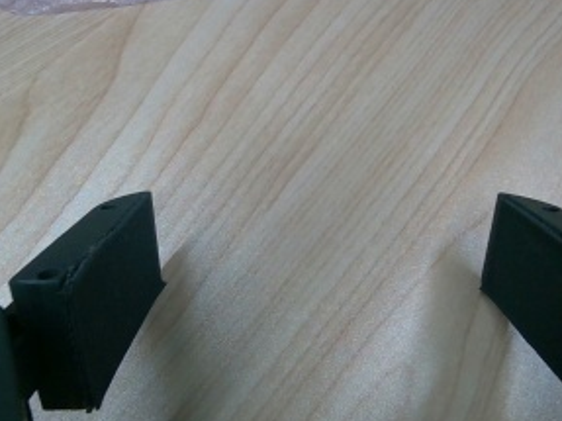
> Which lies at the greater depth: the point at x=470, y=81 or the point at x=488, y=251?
The point at x=470, y=81
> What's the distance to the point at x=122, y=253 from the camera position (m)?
0.07 m
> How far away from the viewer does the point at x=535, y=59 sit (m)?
0.13 m
